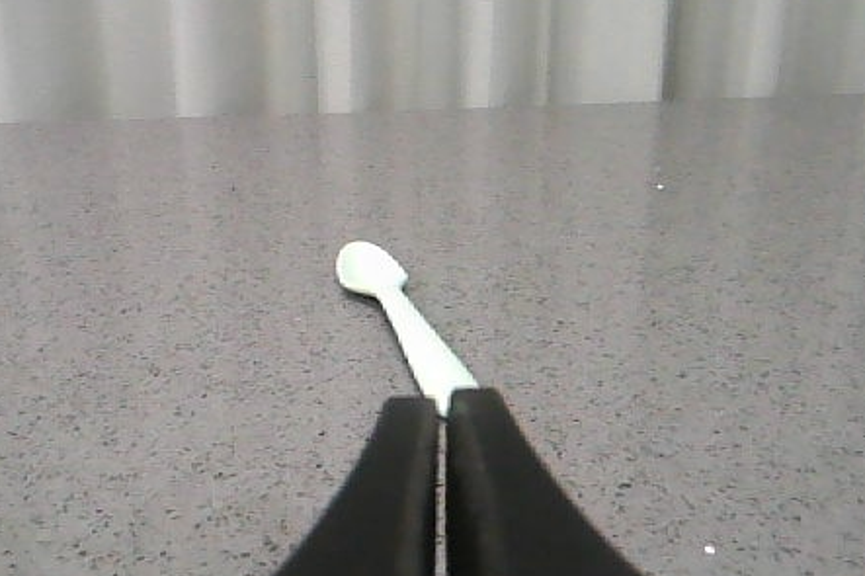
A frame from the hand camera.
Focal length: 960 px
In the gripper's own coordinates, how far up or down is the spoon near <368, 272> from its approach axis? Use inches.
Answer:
The TCP, moving up or down in the end effector's frame to center on the spoon near <368, 272>, needs to go 4.9 in down.
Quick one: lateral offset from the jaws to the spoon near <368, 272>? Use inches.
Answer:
The left-right offset of the spoon near <368, 272> with respect to the end effector is 1.1 in left.
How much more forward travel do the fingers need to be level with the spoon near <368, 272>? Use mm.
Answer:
In the gripper's forward direction, the gap from the tips to the spoon near <368, 272> measures 318 mm.
